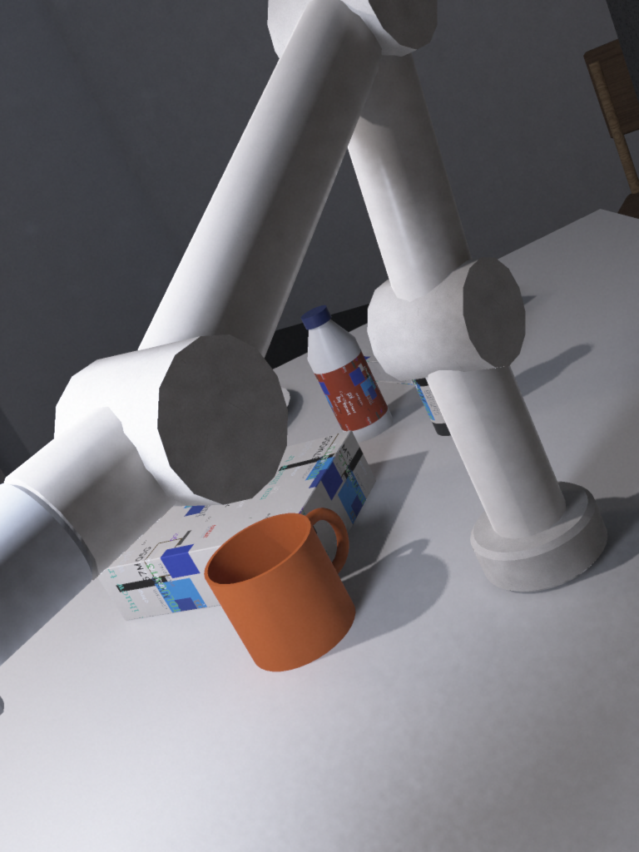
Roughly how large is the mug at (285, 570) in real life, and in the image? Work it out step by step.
Real size ~ 11.9 cm
Edges: (257, 522), (332, 648)
Size in the image = sqrt((332 - 257)**2 + (648 - 522)**2) = 147 px
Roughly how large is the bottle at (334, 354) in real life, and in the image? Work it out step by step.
Real size ~ 15.2 cm
Edges: (312, 310), (374, 436)
Size in the image = sqrt((374 - 312)**2 + (436 - 310)**2) = 140 px
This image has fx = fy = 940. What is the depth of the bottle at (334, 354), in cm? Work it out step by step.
Depth = focal length * real size / size in the image = 940 * 15.2 / 140 = 102.1 cm
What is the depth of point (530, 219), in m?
3.954
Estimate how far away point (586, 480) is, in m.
0.747
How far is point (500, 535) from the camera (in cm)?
66.3
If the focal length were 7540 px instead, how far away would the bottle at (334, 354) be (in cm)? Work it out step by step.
Depth = focal length * real size / size in the image = 7540 * 15.2 / 140 = 818.6 cm
